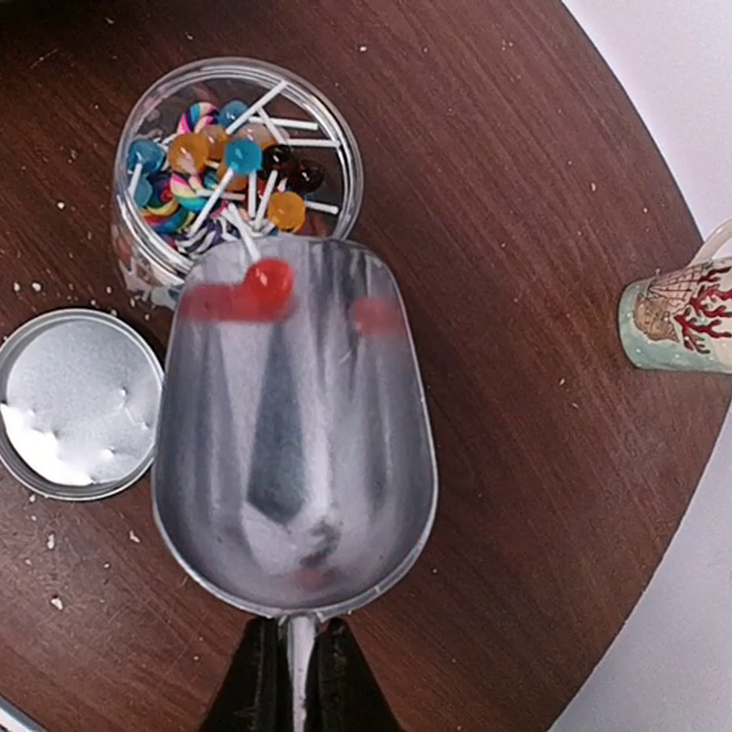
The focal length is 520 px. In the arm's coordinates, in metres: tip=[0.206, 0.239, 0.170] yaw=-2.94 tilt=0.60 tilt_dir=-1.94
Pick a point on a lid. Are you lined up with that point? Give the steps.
Lid: at (73, 385)
Spot straight below the gripper: (183, 501)
Error right in the picture ≈ -0.052 m
Error up in the picture ≈ 0.057 m
Picture right, in the arm's axes = (cos(yaw), sin(yaw)) = (cos(-2.94), sin(-2.94)) = (-0.980, -0.200)
Picture up, in the arm's axes = (-sin(yaw), cos(yaw)) = (0.200, -0.980)
Move = error right · picture right + error up · picture up = -0.052 · (-0.980, -0.200) + 0.057 · (0.200, -0.980) = (0.062, -0.045) m
New position = tip + move = (0.206, 0.239) + (0.062, -0.045) = (0.268, 0.194) m
Length of the move = √(0.062² + (-0.045)²) = 0.077 m
Lined up (within 0.02 m)? 0.077 ≥ 0.02, so no
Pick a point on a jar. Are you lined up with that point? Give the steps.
Jar: at (154, 267)
Spot straight below the gripper: (183, 501)
Error right in the picture ≈ -0.019 m
Error up in the picture ≈ 0.095 m
Picture right, in the arm's axes = (cos(yaw), sin(yaw)) = (cos(-2.94), sin(-2.94)) = (-0.980, -0.200)
Picture up, in the arm's axes = (-sin(yaw), cos(yaw)) = (0.200, -0.980)
Move = error right · picture right + error up · picture up = -0.019 · (-0.980, -0.200) + 0.095 · (0.200, -0.980) = (0.038, -0.089) m
New position = tip + move = (0.206, 0.239) + (0.038, -0.089) = (0.244, 0.150) m
Length of the move = √(0.038² + (-0.089)²) = 0.097 m
Lined up (within 0.02 m)? 0.097 ≥ 0.02, so no
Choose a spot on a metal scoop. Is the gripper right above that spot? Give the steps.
Metal scoop: at (298, 481)
Spot straight below the gripper: (183, 501)
Error right in the picture ≈ 0.000 m
Error up in the picture ≈ 0.032 m
Picture right, in the arm's axes = (cos(yaw), sin(yaw)) = (cos(-2.94), sin(-2.94)) = (-0.980, -0.200)
Picture up, in the arm's axes = (-sin(yaw), cos(yaw)) = (0.200, -0.980)
Move = error right · picture right + error up · picture up = 0.000 · (-0.980, -0.200) + 0.032 · (0.200, -0.980) = (0.006, -0.031) m
New position = tip + move = (0.206, 0.239) + (0.006, -0.031) = (0.212, 0.208) m
Length of the move = √(0.006² + (-0.031)²) = 0.032 m
Lined up (within 0.02 m)? 0.032 ≥ 0.02, so no
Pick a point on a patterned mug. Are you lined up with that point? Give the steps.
Patterned mug: at (700, 316)
Spot straight below the gripper: (183, 501)
Error right in the picture ≈ 0.335 m
Error up in the picture ≈ 0.097 m
Picture right, in the arm's axes = (cos(yaw), sin(yaw)) = (cos(-2.94), sin(-2.94)) = (-0.980, -0.200)
Picture up, in the arm's axes = (-sin(yaw), cos(yaw)) = (0.200, -0.980)
Move = error right · picture right + error up · picture up = 0.335 · (-0.980, -0.200) + 0.097 · (0.200, -0.980) = (-0.309, -0.162) m
New position = tip + move = (0.206, 0.239) + (-0.309, -0.162) = (-0.103, 0.077) m
Length of the move = √((-0.309)² + (-0.162)²) = 0.349 m
Lined up (within 0.02 m)? 0.349 ≥ 0.02, so no
